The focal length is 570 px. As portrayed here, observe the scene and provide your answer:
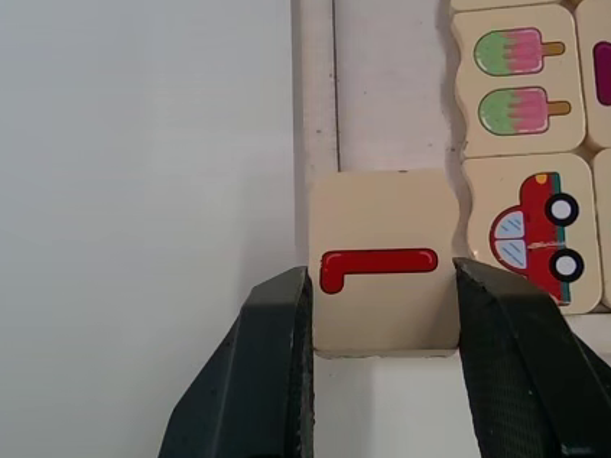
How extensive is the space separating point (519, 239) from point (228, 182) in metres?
0.071

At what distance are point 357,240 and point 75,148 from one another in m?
0.090

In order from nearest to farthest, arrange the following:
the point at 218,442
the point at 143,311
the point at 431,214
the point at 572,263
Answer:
the point at 218,442
the point at 431,214
the point at 572,263
the point at 143,311

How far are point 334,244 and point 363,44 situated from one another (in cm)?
6.2

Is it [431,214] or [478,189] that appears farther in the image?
[478,189]

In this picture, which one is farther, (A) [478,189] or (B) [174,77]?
(B) [174,77]

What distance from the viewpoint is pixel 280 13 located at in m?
0.146

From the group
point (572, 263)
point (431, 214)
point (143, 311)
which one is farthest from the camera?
point (143, 311)

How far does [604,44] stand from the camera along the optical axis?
0.420ft

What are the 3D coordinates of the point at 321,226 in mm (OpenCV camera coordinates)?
(3, -1, 105)

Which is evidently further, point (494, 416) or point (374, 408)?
point (374, 408)

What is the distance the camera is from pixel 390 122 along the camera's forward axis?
0.137m

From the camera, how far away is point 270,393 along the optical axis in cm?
6.6

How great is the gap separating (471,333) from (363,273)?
0.021 meters

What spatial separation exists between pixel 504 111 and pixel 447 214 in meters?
0.043

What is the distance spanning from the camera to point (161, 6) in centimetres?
15.3

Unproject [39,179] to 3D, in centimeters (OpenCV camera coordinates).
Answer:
(-7.1, -1.3, 15.5)

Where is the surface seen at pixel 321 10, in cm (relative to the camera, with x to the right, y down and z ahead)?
(0.4, -5.5, 14.3)

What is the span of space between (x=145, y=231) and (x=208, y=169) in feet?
0.075

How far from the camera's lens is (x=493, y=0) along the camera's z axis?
134 millimetres

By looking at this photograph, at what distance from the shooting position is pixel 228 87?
147 millimetres

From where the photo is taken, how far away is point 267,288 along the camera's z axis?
9.1 cm

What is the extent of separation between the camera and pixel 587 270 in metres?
0.124
